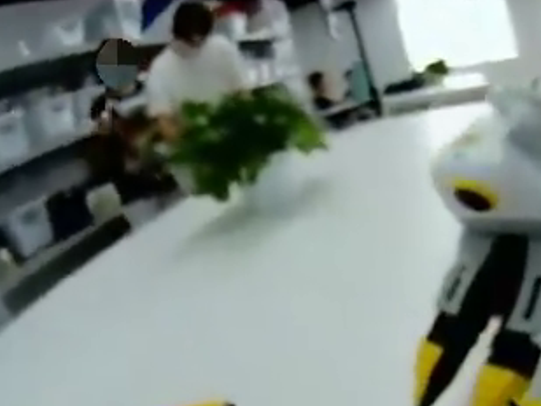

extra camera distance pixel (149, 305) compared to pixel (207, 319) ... 11.0 cm.
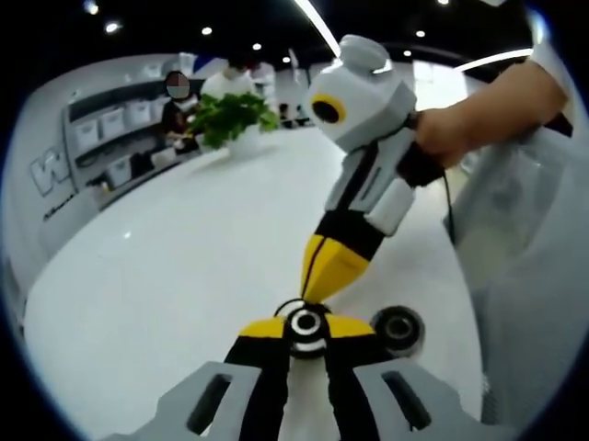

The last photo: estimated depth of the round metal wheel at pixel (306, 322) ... 12.1 cm.
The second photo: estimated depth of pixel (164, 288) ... 18.1 cm.
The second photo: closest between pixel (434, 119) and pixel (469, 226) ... Pixel (434, 119).
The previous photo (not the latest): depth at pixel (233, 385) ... 34.1 cm.
